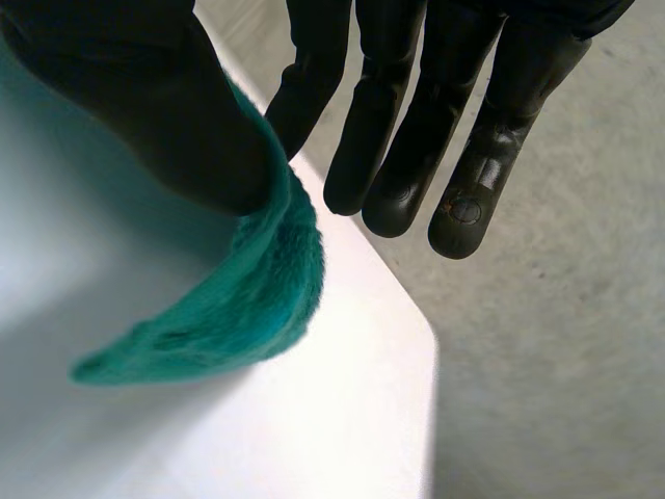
Depth of pixel [592, 136] from the viewer? Give it in mm.
about 589 mm

Depth of pixel [450, 265] from the viewer? Give it in mm.
about 722 mm

Depth of pixel [448, 363] from the viewer? Give it in mm.
about 788 mm

Depth of pixel [528, 295] from the viewer? Give it in mm.
about 698 mm

Depth of pixel [366, 292] from the viewer? Give it in mm.
about 638 mm

